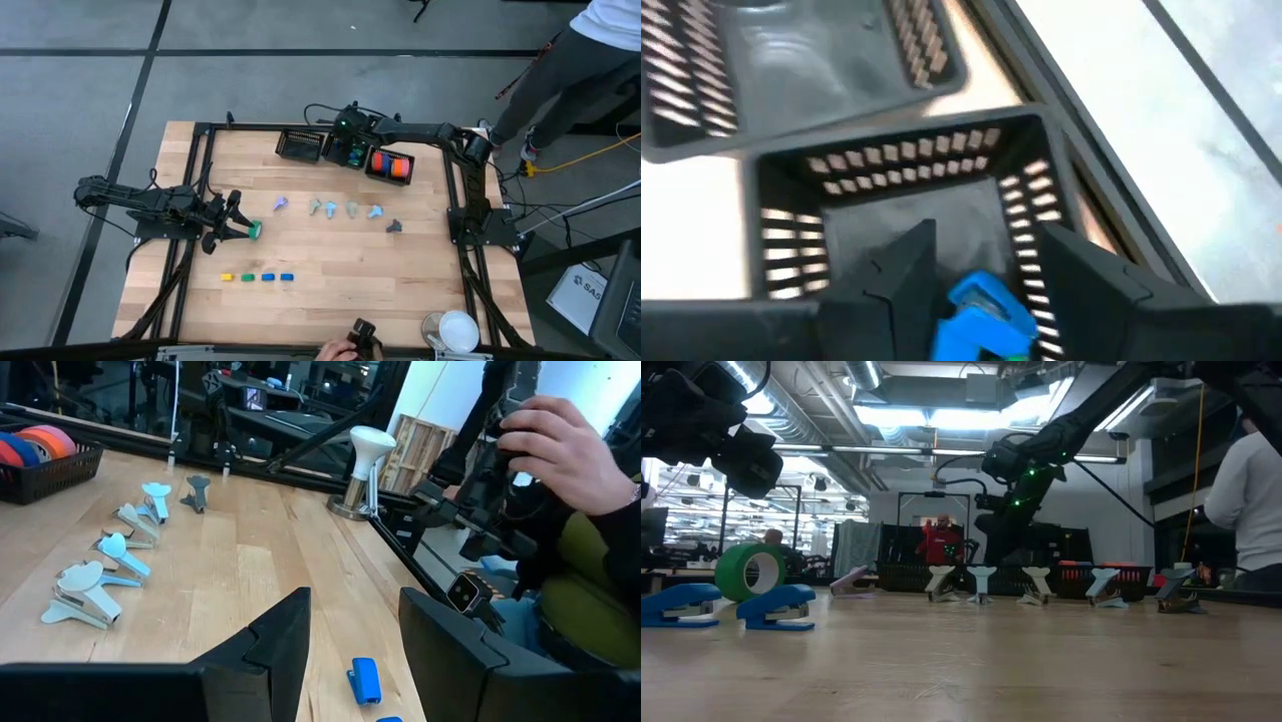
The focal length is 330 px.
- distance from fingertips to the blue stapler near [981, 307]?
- 4.1 cm.
